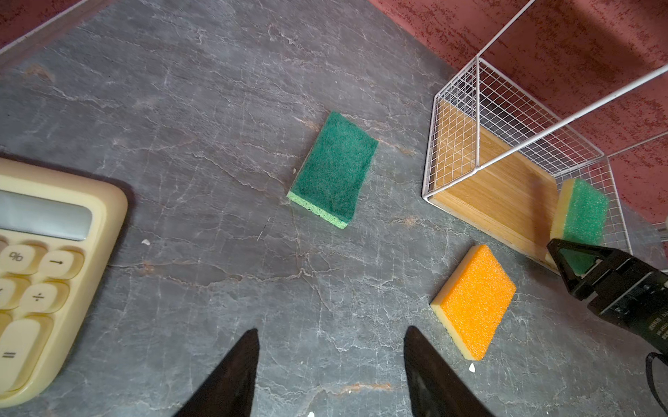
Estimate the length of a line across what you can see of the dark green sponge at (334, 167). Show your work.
True size: about 6.5 cm
Edges: (308, 154), (362, 182)
Size in pixels = sqrt((362 - 308)^2 + (182 - 154)^2) = 61 px
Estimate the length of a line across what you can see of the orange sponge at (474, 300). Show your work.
True size: about 7.6 cm
Edges: (447, 281), (501, 319)
Size in pixels = sqrt((501 - 447)^2 + (319 - 281)^2) = 66 px
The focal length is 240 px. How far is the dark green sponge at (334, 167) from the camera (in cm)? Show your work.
Depth = focal length * true size / size in pixels = 240 * 6.5 / 61 = 25.6 cm
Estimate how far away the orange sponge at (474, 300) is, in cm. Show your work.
Depth = focal length * true size / size in pixels = 240 * 7.6 / 66 = 27.6 cm
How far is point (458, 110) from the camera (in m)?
0.401
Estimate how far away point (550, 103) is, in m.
0.483
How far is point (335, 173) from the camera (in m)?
0.255
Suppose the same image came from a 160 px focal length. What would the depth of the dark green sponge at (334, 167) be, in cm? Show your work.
Depth = focal length * true size / size in pixels = 160 * 6.5 / 61 = 17.0 cm
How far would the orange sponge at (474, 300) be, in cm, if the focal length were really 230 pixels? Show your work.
Depth = focal length * true size / size in pixels = 230 * 7.6 / 66 = 26.5 cm
